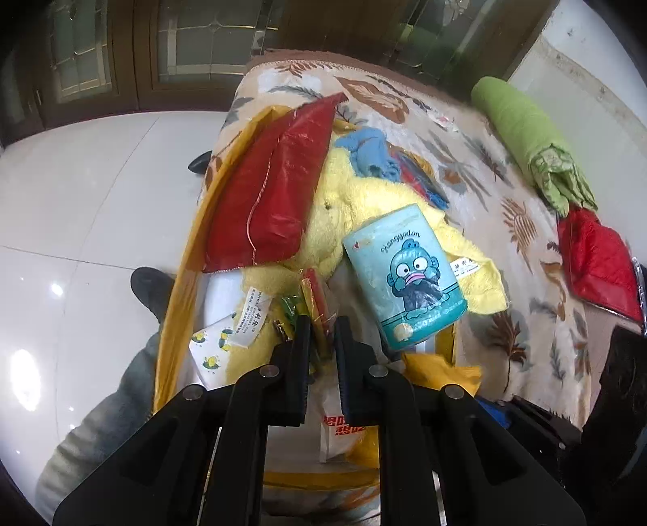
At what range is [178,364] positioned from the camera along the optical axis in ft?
0.389

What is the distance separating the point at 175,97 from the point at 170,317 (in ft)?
3.885

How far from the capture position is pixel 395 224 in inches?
5.52

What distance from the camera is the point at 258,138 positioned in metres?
0.161

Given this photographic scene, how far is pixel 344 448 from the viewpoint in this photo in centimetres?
12.2

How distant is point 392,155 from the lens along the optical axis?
7.72 inches

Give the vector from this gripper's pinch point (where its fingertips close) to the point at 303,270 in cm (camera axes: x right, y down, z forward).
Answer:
(-0.9, -3.2, 0.3)

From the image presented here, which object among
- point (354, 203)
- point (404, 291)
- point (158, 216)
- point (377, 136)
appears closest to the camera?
point (404, 291)

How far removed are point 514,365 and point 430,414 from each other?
0.824ft

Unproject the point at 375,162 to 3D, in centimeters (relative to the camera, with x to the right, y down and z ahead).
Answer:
(4.1, -7.8, 17.5)

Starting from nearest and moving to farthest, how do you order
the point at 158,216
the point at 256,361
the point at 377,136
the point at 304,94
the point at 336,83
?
the point at 256,361, the point at 377,136, the point at 304,94, the point at 336,83, the point at 158,216

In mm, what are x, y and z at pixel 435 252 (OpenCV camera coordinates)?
(66, -7, 133)

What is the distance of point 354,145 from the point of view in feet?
0.617

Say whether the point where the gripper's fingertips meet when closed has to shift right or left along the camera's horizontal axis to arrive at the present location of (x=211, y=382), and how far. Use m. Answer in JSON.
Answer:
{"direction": "left", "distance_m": 0.065}

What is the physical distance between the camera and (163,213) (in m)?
0.624

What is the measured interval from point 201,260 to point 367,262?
10.2cm

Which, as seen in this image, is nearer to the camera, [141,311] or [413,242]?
[413,242]

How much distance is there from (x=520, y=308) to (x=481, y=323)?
10.8cm

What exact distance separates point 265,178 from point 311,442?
0.559ft

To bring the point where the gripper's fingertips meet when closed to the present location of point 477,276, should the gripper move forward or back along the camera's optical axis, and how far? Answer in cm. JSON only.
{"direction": "forward", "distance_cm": 2.8}

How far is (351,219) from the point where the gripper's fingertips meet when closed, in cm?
7.2

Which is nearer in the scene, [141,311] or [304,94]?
[304,94]

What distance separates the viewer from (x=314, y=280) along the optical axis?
11.8 cm

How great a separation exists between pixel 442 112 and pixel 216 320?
62.7 centimetres

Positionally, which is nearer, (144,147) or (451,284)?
(451,284)

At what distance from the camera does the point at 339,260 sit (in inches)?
5.86

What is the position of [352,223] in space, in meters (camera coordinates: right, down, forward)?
(0.020, -0.026, 0.155)
